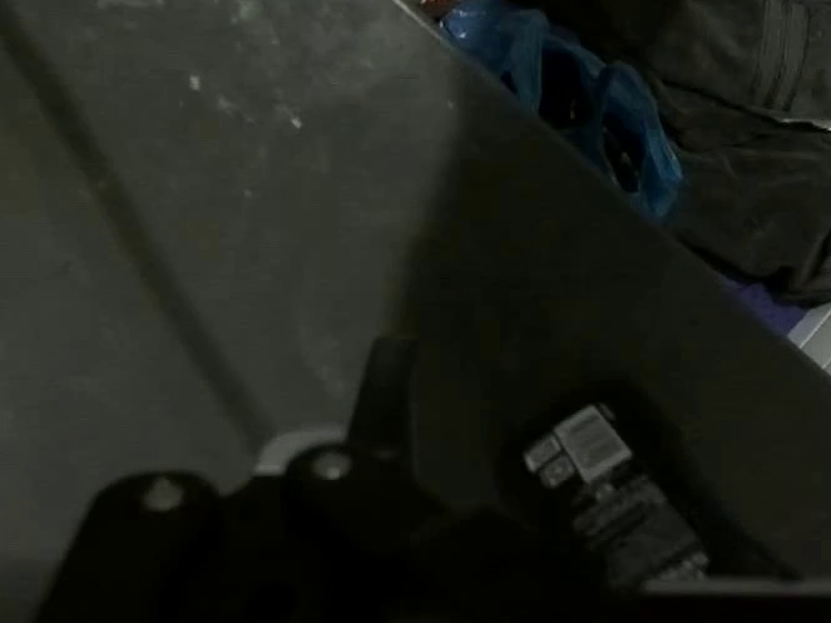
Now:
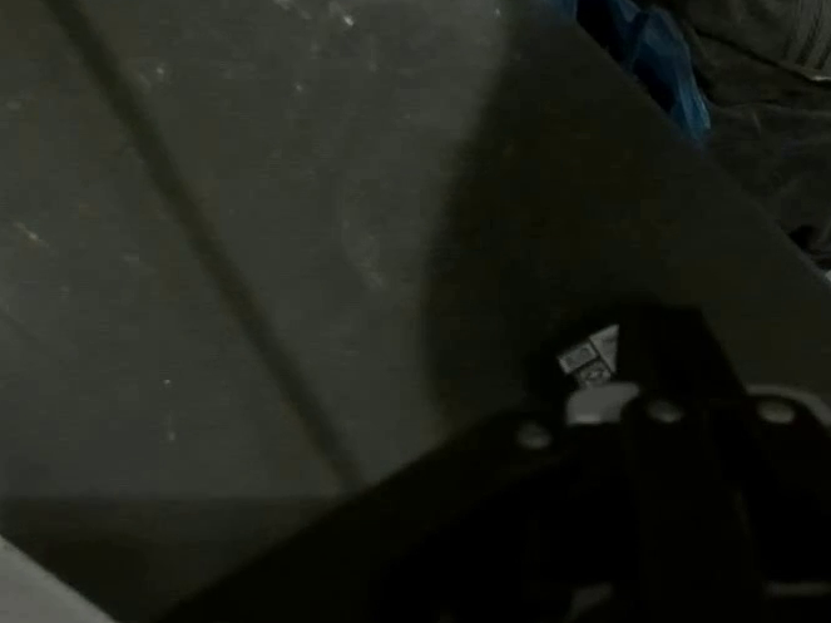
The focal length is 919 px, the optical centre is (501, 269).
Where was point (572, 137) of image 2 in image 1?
[532, 226]
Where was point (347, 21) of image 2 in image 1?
[295, 124]
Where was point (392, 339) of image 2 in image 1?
hidden
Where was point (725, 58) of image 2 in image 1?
[693, 105]
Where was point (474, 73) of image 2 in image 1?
[428, 167]
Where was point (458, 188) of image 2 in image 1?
[418, 285]
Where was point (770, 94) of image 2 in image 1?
[740, 138]
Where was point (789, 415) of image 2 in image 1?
on the gripper
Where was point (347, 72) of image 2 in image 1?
[297, 173]
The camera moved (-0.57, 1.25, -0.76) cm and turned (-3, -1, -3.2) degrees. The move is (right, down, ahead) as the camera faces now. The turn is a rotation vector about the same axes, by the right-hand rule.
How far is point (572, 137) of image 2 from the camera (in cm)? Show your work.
Match in image 1: (532, 226)
Lens distortion: small
With the camera's turn undone = (532, 226) rotated by (3, 1, 3.2) degrees = (552, 180)
Parallax in y = 180 - 137 = 43 px
Pixels from centre = 180 - 269 = -89 px
Depth = (focal length * move down - pixels from centre * move ahead) / parallax = (919 * 1.25 - (-89) * (-0.76)) / 43 = (1148.75 - 67.64) / 43 = 1081.11 / 43 = 25.1 cm
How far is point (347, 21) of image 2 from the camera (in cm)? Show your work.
Match in image 1: (295, 124)
Lens distortion: small
With the camera's turn undone = (295, 124) rotated by (3, 1, 3.2) degrees = (320, 64)
Parallax in y = 64 - 21 = 43 px
Pixels from centre = 64 - 269 = -205 px
Depth = (focal length * move down - pixels from centre * move ahead) / parallax = (919 * 1.25 - (-205) * (-0.76)) / 43 = (1148.75 - 155.8) / 43 = 992.95 / 43 = 23.1 cm
